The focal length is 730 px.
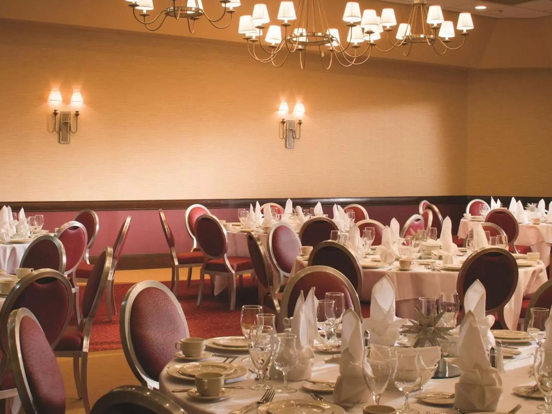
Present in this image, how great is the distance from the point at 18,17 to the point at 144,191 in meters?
2.89

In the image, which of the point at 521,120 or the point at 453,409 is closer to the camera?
the point at 453,409

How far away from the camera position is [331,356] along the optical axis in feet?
9.27

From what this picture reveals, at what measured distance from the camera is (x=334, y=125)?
1207cm

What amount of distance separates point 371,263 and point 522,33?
28.8 feet

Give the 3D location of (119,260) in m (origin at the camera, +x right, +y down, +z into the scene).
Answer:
(-2.27, 0.78, 10.49)

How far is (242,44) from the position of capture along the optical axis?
10911 mm

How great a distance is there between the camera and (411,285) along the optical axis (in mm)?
5143

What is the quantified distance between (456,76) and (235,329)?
838cm

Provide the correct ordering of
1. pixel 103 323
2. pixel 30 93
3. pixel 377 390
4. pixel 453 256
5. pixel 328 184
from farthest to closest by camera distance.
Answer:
pixel 328 184 > pixel 30 93 > pixel 103 323 > pixel 453 256 > pixel 377 390

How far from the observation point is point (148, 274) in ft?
32.8

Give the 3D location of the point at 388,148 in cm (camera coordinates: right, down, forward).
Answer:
(194, -101, 1263)

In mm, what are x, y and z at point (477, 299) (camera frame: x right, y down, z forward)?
(795, 364, 2888)

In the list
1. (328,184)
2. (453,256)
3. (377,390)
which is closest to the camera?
(377,390)

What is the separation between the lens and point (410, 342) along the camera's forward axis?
2.87 metres

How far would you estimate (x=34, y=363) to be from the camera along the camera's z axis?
7.94 ft

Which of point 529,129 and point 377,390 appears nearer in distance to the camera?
point 377,390

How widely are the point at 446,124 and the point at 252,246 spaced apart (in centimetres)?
807

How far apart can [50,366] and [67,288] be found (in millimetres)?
1270

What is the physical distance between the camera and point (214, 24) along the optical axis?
9.91 metres

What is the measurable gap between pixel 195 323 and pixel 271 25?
425 centimetres

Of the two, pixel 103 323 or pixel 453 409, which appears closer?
pixel 453 409

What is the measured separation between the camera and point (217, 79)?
1095 cm
